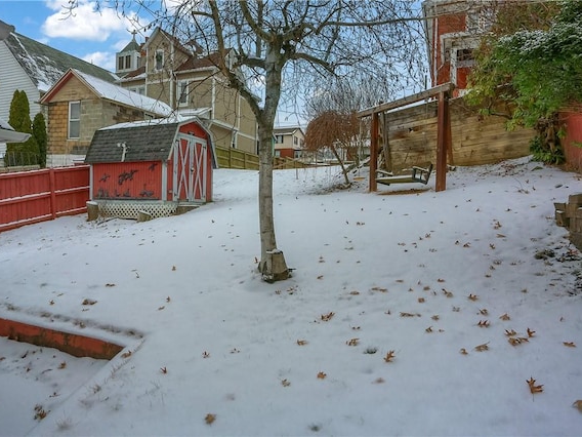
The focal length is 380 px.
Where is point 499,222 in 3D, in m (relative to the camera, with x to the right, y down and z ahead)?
(3.12, 0.05, 5.72)

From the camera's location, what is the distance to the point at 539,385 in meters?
2.46

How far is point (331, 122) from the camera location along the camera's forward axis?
11271mm

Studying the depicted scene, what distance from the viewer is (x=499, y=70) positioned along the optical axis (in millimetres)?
3773

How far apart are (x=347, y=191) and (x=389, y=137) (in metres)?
2.06

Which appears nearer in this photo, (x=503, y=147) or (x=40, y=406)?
(x=40, y=406)

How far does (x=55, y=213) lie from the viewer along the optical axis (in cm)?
1140

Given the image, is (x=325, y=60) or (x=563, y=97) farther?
(x=325, y=60)

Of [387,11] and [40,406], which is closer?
[40,406]

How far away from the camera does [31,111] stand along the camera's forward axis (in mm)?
18064

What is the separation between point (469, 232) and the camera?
5.59m

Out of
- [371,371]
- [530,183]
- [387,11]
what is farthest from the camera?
[530,183]

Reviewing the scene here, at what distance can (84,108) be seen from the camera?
16.5 m

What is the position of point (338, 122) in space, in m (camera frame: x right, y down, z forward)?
(1.42, -2.87, 11.31)

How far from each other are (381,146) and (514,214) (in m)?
6.15

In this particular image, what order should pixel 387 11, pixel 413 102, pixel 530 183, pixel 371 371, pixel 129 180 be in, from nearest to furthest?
pixel 371 371
pixel 387 11
pixel 530 183
pixel 413 102
pixel 129 180

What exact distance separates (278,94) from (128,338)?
344 cm

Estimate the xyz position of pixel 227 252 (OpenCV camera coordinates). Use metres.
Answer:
(-1.04, 0.56, 6.18)

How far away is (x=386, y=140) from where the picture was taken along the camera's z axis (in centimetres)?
1114

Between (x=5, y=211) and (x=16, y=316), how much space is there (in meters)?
7.39

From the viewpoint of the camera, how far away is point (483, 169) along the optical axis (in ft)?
31.0

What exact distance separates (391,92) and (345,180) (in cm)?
629

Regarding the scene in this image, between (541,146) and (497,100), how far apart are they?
4.69ft
